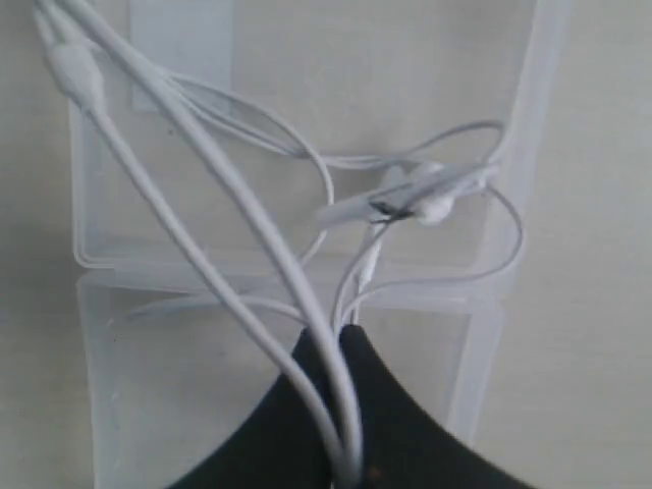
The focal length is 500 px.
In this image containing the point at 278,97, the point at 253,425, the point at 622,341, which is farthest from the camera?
the point at 622,341

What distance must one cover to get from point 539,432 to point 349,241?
9.1 cm

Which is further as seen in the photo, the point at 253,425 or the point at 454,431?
the point at 454,431

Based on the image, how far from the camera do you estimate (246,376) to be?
158mm

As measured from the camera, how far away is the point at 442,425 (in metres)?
0.163

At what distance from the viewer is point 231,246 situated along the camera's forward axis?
14.4 centimetres

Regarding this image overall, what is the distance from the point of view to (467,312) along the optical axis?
15.0 cm

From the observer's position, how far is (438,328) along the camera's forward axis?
15.1 cm

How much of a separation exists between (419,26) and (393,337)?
0.087 metres

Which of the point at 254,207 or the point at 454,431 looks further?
the point at 454,431

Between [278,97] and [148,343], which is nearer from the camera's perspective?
[278,97]

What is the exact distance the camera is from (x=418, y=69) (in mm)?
127

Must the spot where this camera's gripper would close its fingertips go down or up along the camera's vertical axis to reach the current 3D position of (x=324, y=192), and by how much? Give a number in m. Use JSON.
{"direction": "up", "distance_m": 0.043}

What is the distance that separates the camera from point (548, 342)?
153mm

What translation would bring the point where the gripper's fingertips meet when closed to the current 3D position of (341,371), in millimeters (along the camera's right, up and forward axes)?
(2, 6, -24)

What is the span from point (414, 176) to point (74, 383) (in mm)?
124

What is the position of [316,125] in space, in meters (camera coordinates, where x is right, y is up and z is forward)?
(-0.002, 0.026, 0.132)

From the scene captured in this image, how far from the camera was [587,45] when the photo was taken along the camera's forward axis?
0.410ft

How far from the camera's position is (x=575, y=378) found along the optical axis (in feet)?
0.516

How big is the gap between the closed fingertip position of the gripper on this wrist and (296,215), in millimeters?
42

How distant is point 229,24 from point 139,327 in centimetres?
9.2

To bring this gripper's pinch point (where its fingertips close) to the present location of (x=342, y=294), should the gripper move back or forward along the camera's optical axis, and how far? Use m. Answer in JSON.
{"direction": "forward", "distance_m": 0.026}

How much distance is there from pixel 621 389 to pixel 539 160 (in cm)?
8.1

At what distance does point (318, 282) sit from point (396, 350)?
3.3cm

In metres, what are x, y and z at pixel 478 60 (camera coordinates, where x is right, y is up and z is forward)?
(0.038, 0.041, 0.126)

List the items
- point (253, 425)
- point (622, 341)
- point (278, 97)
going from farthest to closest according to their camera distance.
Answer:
point (622, 341) → point (278, 97) → point (253, 425)

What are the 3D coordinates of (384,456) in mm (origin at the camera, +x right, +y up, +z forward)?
(8, -31, 67)
